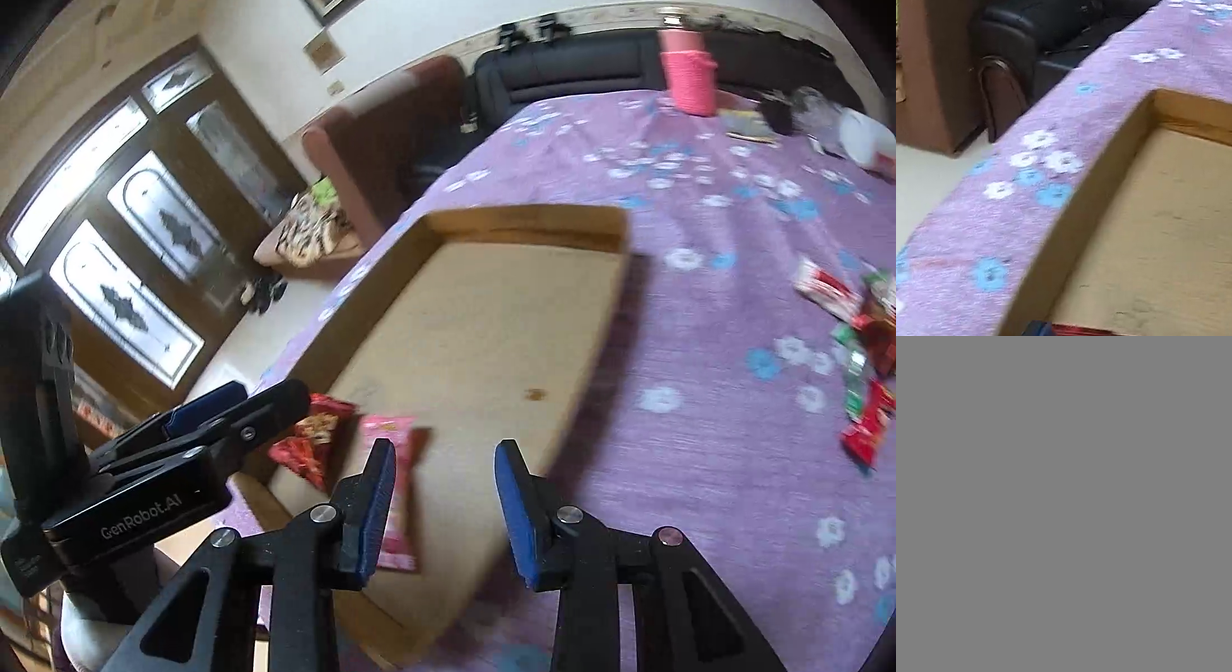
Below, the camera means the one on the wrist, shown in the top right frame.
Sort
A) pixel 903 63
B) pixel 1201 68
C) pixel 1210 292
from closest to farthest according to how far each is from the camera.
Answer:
pixel 1210 292, pixel 1201 68, pixel 903 63

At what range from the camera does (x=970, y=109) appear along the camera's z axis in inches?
59.89

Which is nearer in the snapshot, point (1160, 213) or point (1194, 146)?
point (1160, 213)

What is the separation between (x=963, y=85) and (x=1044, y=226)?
129.6cm

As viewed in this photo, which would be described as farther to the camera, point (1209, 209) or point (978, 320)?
point (1209, 209)

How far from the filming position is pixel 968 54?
1.39 m

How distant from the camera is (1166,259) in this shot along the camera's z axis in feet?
0.74

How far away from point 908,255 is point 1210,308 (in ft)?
0.64

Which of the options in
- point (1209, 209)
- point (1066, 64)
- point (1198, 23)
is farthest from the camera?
point (1066, 64)

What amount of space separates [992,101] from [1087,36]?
43.0cm

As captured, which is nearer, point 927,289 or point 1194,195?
point 927,289

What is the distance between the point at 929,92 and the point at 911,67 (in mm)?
118

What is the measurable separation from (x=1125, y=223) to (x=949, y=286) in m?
0.12

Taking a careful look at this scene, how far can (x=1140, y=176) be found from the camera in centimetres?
28.3

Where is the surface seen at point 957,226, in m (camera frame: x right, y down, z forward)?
(-0.075, 0.037, 0.259)

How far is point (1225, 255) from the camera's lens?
222mm

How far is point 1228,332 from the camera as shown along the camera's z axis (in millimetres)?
184

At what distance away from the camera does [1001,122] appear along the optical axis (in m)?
1.52

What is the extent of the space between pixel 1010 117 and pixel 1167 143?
4.000ft

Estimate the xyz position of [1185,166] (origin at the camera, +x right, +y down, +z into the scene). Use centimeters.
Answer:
(9.3, -0.2, 28.9)

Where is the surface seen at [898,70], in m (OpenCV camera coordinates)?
(-0.664, -0.385, 1.395)

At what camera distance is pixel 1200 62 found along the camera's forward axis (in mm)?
409

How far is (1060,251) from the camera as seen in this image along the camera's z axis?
21.6cm
